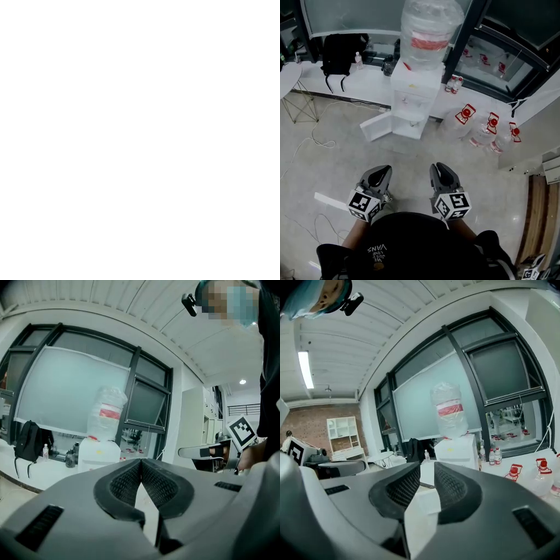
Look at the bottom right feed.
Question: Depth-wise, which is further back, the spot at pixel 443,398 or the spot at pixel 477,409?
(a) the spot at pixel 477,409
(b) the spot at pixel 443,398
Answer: (a)

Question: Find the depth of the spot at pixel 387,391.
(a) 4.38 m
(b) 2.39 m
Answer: (b)

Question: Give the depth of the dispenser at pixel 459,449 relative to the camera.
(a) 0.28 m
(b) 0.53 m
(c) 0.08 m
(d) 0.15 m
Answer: (b)

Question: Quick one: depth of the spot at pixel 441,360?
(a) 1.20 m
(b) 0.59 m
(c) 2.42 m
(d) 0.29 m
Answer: (a)

